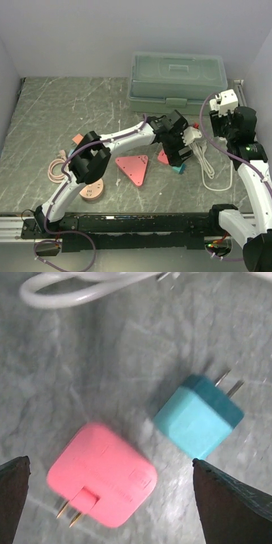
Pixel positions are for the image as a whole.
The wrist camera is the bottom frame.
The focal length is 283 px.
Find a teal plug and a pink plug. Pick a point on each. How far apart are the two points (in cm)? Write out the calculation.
Teal plug: at (198, 417), depth ≈ 17.7 cm
Pink plug: at (102, 481), depth ≈ 19.0 cm
Difference in the image plane ≈ 7.4 cm
Depth difference = 19.0 − 17.7 = 1.3 cm
Straight-line distance = √(difference in the image plane² + depth difference²) = √(7.4² + 1.3²) = 7.5 cm
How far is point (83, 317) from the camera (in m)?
0.181
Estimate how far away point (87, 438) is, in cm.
18.6
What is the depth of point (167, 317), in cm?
18.6
